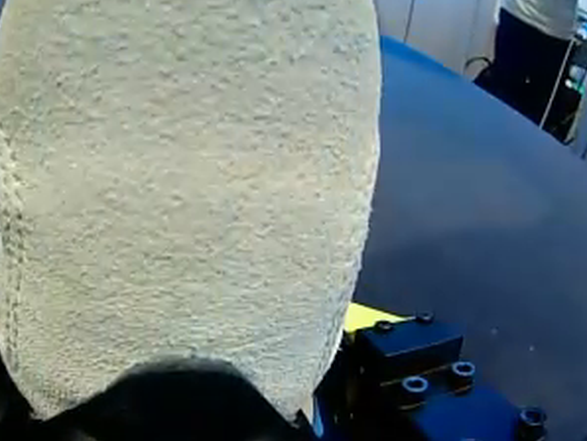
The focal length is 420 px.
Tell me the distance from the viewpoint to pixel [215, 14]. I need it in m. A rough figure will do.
0.05 m
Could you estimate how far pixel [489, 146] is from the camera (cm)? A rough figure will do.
33 cm
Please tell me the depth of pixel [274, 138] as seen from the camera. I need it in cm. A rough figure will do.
6 cm
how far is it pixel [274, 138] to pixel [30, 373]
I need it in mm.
56 mm
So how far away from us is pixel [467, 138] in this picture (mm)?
327 mm
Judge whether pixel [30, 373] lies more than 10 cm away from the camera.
no
